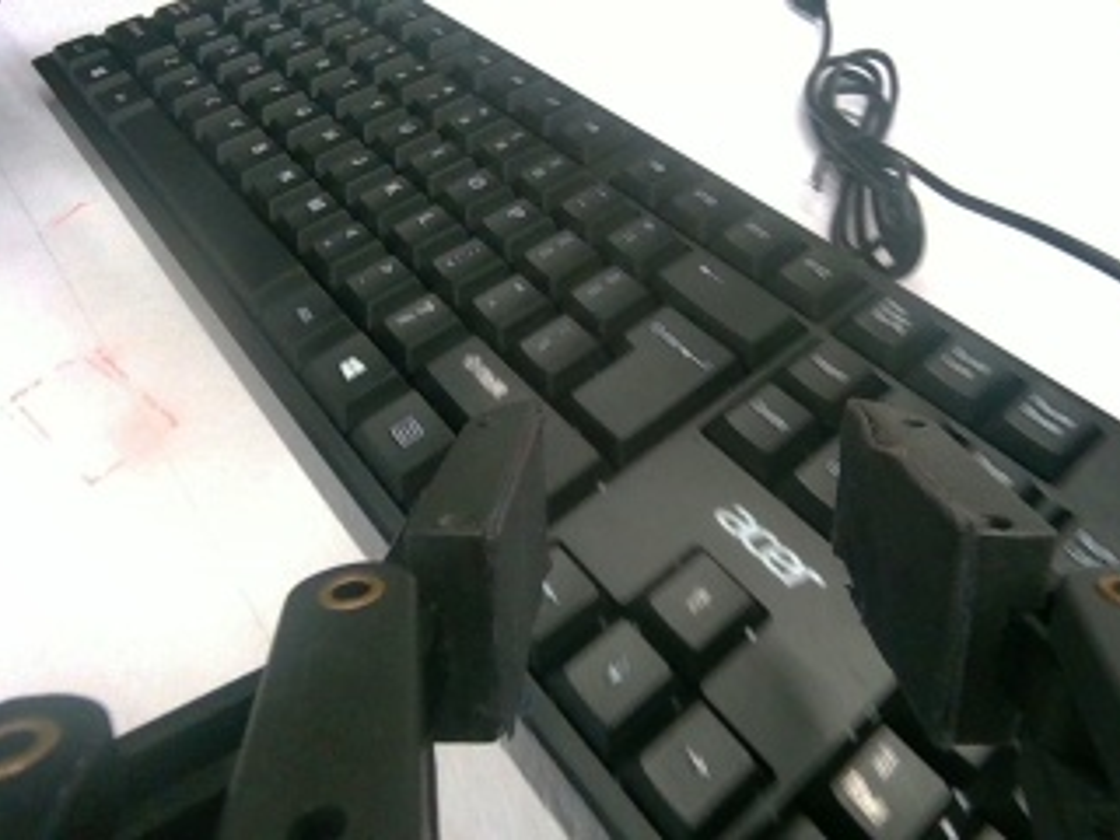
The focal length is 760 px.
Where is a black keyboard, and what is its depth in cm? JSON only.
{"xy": [460, 253], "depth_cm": 19.1}
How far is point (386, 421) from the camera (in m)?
0.160
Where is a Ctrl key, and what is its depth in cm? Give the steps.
Location: (400, 439)
Endpoints: (378, 470), (435, 413)
Size in pixels = sqrt((435 - 378)^2 + (470 - 413)^2) = 81 px
Actual size ≈ 1.6 cm
Depth = focal length * actual size / size in pixels = 760 * 1.6 / 81 = 15.0 cm
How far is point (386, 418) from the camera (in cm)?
16.1
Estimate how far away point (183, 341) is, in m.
0.205
